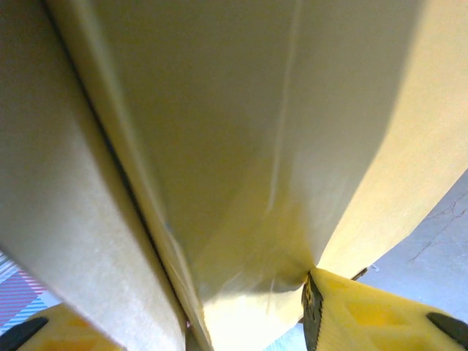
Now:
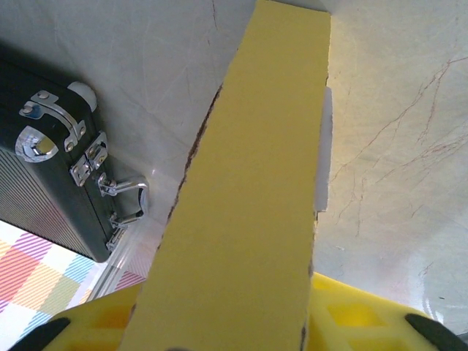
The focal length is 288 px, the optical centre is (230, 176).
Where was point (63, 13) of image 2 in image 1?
out of view
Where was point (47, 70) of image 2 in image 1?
out of view
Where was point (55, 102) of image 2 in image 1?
out of view
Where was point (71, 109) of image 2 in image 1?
out of view
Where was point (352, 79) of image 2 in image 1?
out of view
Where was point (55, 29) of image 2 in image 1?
out of view
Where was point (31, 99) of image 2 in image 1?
out of view
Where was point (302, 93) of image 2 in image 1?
out of view
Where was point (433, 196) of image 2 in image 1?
out of view
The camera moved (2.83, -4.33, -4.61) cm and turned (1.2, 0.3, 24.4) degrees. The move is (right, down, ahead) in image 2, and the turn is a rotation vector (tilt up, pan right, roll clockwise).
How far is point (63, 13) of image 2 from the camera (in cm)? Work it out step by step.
Same point in image 1: out of view, so can't triangulate
Depth by eye ≈ 15.8 cm
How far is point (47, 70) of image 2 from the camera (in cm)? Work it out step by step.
Same point in image 1: out of view, so can't triangulate
Depth by eye ≈ 20.3 cm
